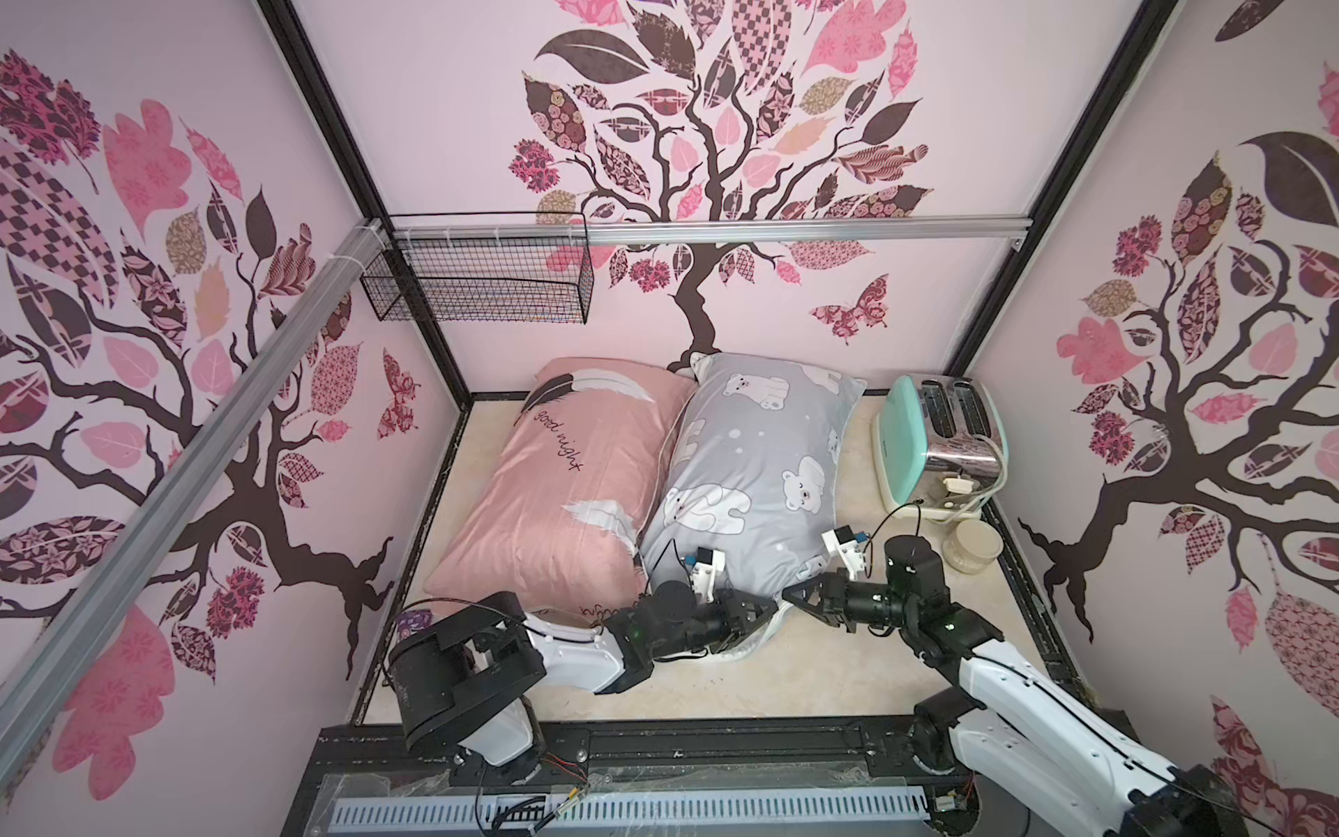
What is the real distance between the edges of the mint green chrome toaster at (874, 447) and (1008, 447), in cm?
24.9
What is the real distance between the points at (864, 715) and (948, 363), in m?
0.832
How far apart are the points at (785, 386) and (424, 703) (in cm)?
82.2
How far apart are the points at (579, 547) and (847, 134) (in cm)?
81.0
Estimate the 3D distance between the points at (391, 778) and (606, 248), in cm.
95.1
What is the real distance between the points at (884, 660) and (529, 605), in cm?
60.2
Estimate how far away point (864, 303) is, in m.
1.116
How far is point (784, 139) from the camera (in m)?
0.850
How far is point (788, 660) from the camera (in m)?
0.844
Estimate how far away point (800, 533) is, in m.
0.832
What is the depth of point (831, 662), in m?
0.845
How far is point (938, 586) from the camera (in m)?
0.633
